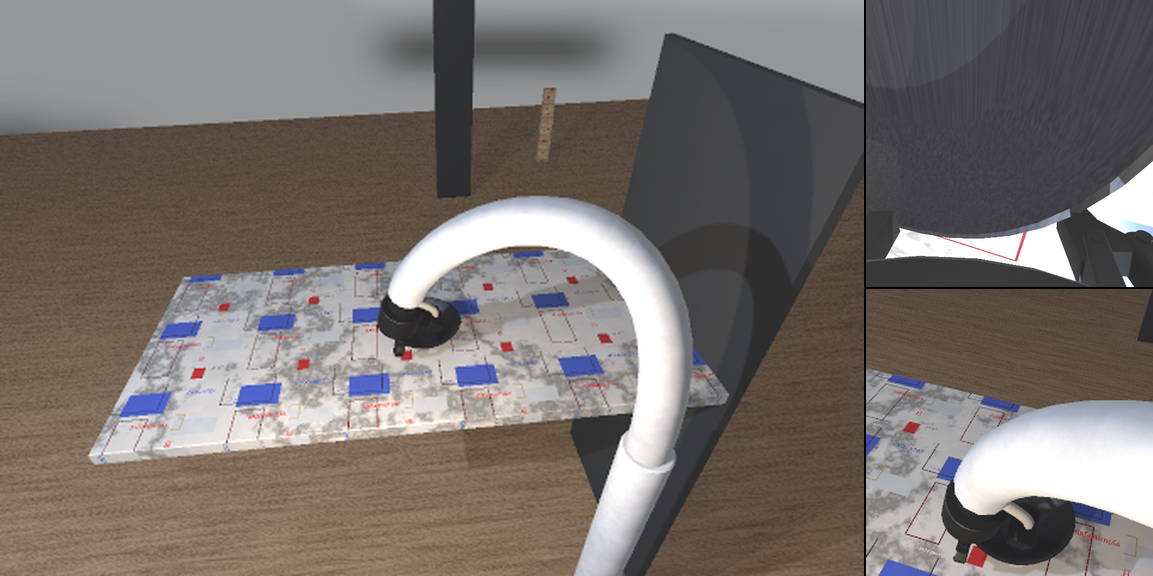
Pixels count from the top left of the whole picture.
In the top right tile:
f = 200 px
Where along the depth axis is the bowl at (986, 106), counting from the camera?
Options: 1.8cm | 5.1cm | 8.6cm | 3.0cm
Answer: 8.6cm
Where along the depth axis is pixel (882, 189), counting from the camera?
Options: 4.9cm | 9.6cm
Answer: 9.6cm
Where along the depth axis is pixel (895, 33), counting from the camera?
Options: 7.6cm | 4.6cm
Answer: 7.6cm
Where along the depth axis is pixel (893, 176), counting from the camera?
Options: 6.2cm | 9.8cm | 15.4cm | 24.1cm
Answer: 9.8cm
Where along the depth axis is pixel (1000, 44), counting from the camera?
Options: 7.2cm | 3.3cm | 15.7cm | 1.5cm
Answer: 7.2cm
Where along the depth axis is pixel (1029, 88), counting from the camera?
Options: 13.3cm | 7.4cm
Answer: 7.4cm
